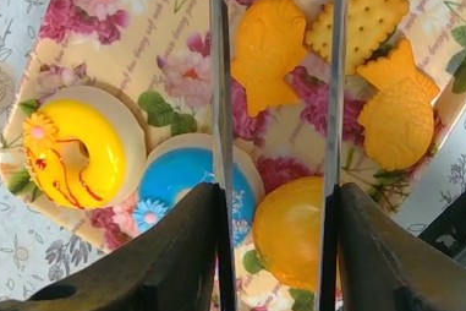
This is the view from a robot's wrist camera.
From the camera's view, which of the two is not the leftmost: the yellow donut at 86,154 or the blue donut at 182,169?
The blue donut
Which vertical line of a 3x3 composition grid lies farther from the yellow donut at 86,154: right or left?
Right
